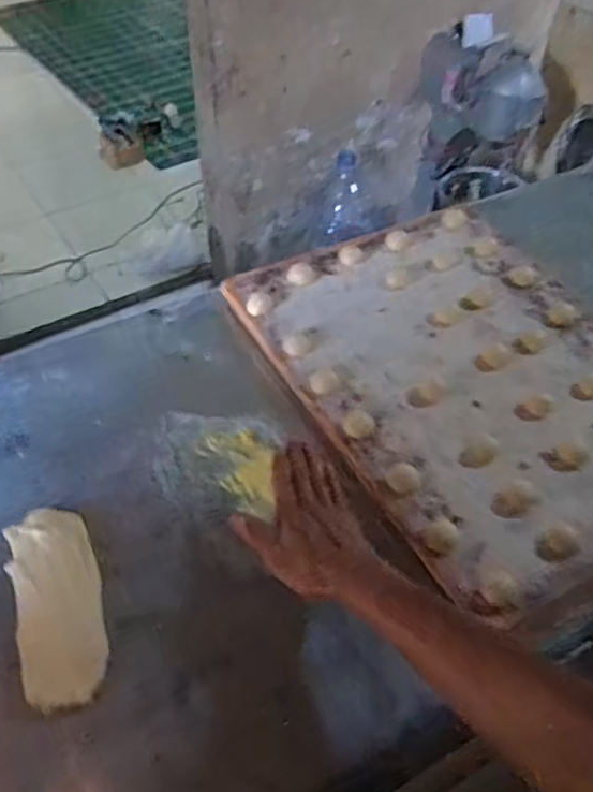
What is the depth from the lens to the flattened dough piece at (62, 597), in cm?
65.8
